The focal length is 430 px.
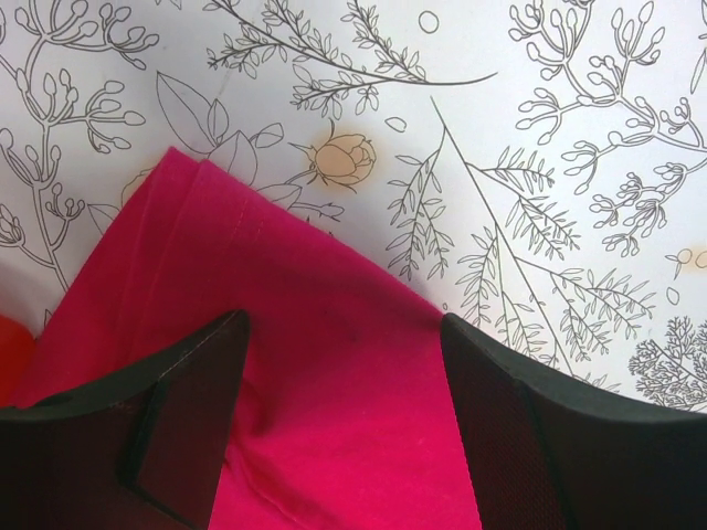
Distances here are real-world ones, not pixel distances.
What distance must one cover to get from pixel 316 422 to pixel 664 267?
147mm

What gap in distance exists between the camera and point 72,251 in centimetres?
13.9

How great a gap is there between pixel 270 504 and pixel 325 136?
146 mm

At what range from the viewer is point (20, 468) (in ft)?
0.169

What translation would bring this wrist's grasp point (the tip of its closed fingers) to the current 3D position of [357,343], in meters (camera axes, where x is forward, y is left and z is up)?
(0.007, -0.006, -0.009)

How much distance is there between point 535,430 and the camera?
0.246 feet

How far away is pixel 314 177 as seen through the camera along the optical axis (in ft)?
0.459

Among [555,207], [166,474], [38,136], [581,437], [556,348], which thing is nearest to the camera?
[581,437]

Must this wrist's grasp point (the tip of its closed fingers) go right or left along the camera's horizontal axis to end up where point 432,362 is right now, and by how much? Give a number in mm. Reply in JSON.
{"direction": "right", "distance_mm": 34}

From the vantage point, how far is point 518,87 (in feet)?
0.452

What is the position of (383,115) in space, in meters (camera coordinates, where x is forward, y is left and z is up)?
(0.136, -0.012, 0.048)

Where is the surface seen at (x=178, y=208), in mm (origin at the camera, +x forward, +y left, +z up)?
(137, 53, 19)

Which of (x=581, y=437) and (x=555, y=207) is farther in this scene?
(x=555, y=207)

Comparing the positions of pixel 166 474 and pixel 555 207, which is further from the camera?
pixel 555 207

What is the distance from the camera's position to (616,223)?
6.20 inches

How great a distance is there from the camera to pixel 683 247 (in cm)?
16.4

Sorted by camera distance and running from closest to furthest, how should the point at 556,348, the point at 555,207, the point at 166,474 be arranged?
the point at 166,474 < the point at 555,207 < the point at 556,348

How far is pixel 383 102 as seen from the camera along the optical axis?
0.442ft

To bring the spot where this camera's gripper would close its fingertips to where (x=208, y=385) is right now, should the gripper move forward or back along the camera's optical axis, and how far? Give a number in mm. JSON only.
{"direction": "back", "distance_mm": 40}

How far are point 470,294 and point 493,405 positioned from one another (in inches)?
2.71

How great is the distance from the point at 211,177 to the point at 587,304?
14.6 centimetres

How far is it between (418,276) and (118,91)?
11.1cm

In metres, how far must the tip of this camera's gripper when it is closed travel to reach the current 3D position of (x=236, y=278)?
0.038

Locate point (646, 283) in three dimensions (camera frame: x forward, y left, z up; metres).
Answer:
(0.168, -0.118, -0.006)

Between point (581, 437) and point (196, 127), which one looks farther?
point (196, 127)

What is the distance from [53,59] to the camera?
121mm

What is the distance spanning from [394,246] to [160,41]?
0.311 ft
